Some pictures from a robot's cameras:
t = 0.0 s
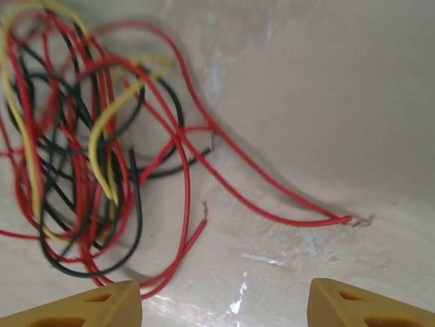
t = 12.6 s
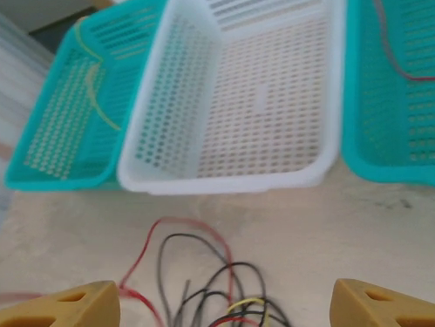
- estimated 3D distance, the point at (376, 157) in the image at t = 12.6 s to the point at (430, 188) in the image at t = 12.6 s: 0.076 m
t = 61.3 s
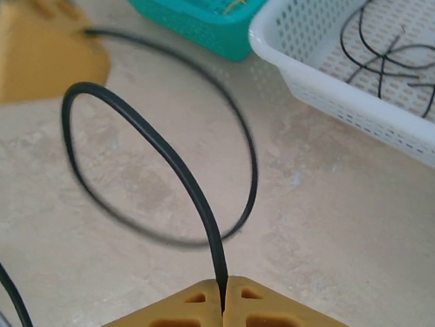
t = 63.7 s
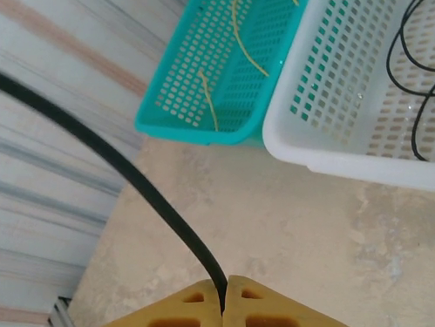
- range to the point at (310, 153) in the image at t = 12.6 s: 0.412 m
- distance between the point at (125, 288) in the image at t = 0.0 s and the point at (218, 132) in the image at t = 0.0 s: 0.131 m
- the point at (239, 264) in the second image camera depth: 0.404 m
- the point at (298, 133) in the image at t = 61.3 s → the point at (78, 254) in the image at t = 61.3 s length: 0.279 m
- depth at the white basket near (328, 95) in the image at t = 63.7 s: 0.330 m
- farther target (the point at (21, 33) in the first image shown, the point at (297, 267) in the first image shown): The point at (21, 33) in the first image shown
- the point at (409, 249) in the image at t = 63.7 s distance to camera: 0.281 m
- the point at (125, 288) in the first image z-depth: 0.084 m
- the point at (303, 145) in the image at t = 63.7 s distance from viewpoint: 0.303 m
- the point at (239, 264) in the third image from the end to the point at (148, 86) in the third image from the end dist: 0.262 m
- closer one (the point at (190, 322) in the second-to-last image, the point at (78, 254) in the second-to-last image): The point at (190, 322) in the second-to-last image
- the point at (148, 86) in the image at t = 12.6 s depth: 0.472 m
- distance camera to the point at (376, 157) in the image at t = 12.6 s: 0.313 m
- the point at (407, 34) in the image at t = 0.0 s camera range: 0.176 m
